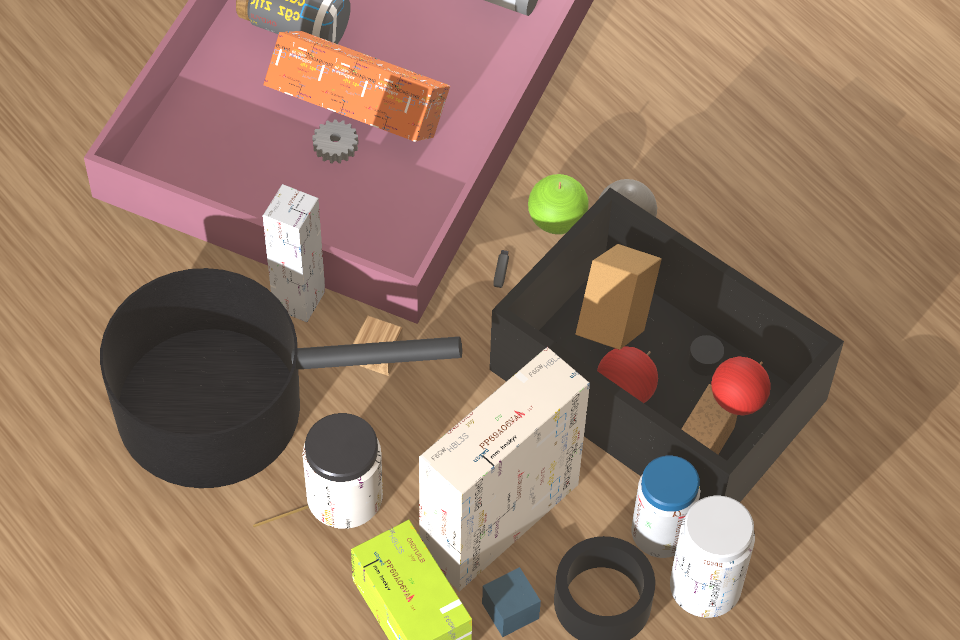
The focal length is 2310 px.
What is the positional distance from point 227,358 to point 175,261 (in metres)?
0.142

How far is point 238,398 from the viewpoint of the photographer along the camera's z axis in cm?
243.6

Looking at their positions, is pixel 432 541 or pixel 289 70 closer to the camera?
pixel 432 541

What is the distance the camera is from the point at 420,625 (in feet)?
7.306

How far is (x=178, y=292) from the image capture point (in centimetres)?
241.3

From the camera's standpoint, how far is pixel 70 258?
8.302 feet

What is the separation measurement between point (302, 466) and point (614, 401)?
0.337 meters

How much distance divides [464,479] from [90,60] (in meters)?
0.815

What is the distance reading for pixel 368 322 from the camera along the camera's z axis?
8.024 feet

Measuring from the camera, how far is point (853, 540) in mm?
2365

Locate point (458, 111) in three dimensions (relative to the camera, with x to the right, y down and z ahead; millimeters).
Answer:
(-25, -239, 2642)

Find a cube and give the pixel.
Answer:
[511,602]

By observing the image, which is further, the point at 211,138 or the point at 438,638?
the point at 211,138

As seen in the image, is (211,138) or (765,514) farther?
(211,138)

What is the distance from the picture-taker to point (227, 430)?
228.9cm

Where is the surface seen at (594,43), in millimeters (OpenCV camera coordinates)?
(134, -324, 2702)

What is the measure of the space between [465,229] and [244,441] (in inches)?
15.16

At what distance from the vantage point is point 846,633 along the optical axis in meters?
2.310

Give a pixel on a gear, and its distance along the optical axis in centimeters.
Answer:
(335,148), 259.4 centimeters
